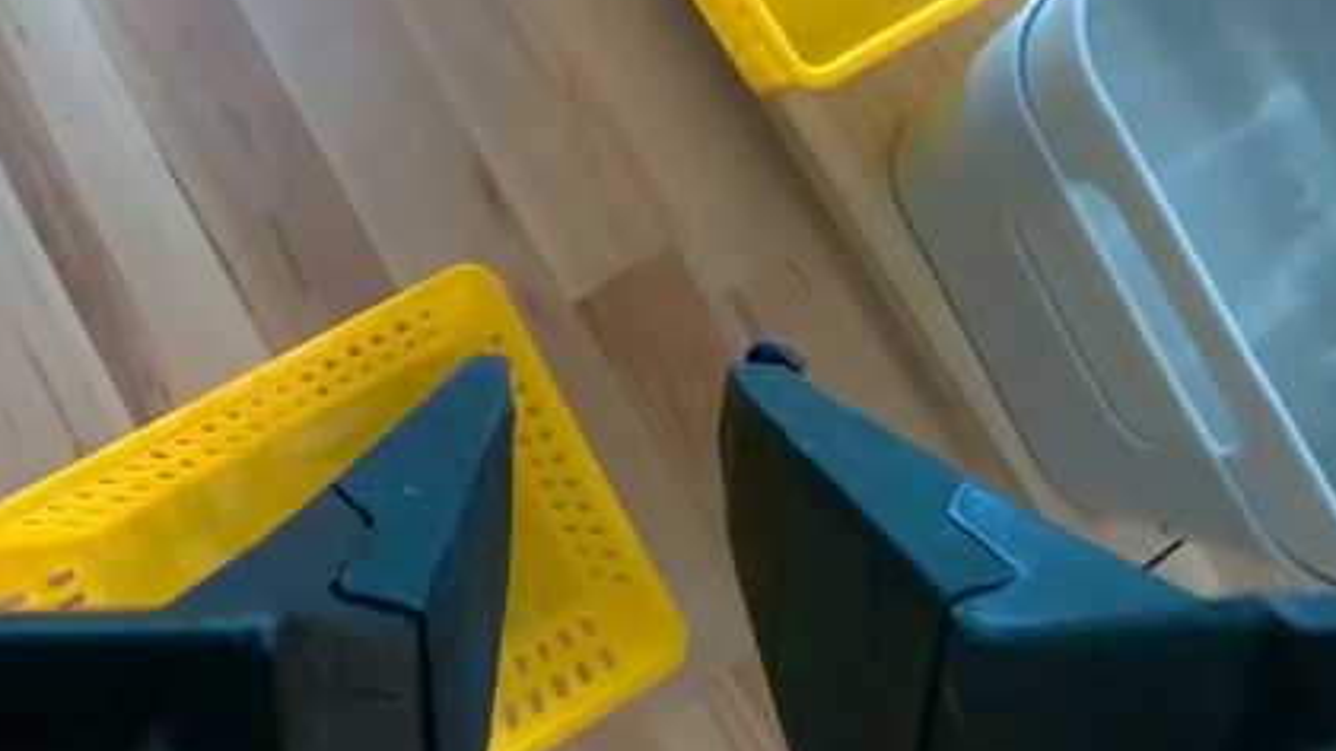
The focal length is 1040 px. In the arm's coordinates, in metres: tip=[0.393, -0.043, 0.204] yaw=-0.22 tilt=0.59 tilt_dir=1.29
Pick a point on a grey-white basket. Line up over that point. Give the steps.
Grey-white basket: at (1270, 189)
Spot straight below the gripper: (539, 434)
Offset right in the picture ≈ 0.225 m
Offset up in the picture ≈ 0.073 m
Picture right, in the arm's axes = (cos(yaw), sin(yaw)) = (cos(-0.22), sin(-0.22)) = (0.976, -0.218)
Picture up, in the arm's axes = (-sin(yaw), cos(yaw)) = (0.218, 0.976)
Move = offset right × picture right + offset up × picture up = 0.225 × (0.976, -0.218) + 0.073 × (0.218, 0.976) = (0.236, 0.022) m
New position = tip + move = (0.393, -0.043) + (0.236, 0.022) = (0.629, -0.021) m
Distance to move = √(0.236² + 0.022²) = 0.237 m
Lined up to begin with (within 0.02 m)? 0.237 ≥ 0.02, so no
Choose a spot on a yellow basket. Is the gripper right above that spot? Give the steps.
Yellow basket: at (252, 504)
Spot straight below the gripper: (539, 434)
Offset right in the picture ≈ -0.082 m
Offset up in the picture ≈ -0.019 m
Picture right, in the arm's axes = (cos(yaw), sin(yaw)) = (cos(-0.22), sin(-0.22)) = (0.976, -0.218)
Picture up, in the arm's axes = (-sin(yaw), cos(yaw)) = (0.218, 0.976)
Move = offset right × picture right + offset up × picture up = -0.082 × (0.976, -0.218) + (-0.019) × (0.218, 0.976) = (-0.084, -0.001) m
New position = tip + move = (0.393, -0.043) + (-0.084, -0.001) = (0.309, -0.044) m
Distance to move = √((-0.084)² + (-0.001)²) = 0.084 m
Lined up (within 0.02 m)? 0.084 ≥ 0.02, so no
